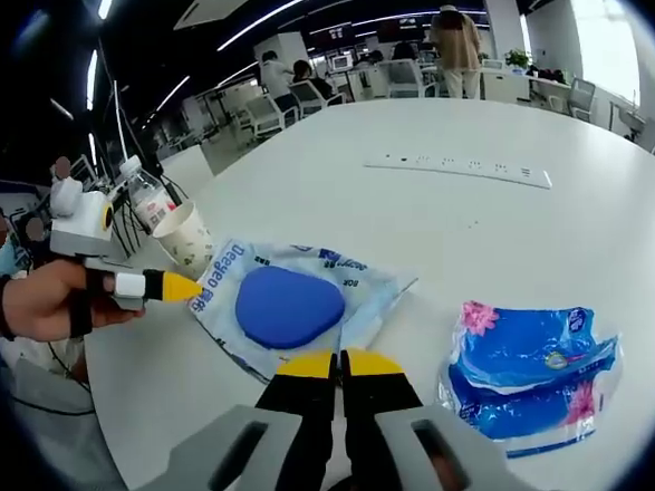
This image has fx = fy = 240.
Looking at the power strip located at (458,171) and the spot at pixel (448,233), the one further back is the power strip located at (458,171).
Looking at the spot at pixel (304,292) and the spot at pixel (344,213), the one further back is the spot at pixel (344,213).
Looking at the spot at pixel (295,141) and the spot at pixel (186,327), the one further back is the spot at pixel (295,141).
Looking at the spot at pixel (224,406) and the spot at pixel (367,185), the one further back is the spot at pixel (367,185).
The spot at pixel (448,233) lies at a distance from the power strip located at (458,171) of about 13 cm.
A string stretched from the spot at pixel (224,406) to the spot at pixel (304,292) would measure 12 cm.
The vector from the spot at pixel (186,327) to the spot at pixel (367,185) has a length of 28 cm.
